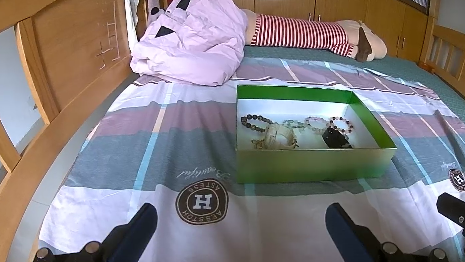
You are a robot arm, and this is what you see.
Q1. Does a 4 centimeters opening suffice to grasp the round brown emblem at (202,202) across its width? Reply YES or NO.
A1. NO

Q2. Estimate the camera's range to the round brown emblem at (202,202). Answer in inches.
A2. about 11.4 inches

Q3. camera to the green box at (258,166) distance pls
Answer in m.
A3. about 0.292 meters

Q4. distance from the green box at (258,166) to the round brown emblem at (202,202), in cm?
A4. about 9.7 centimeters

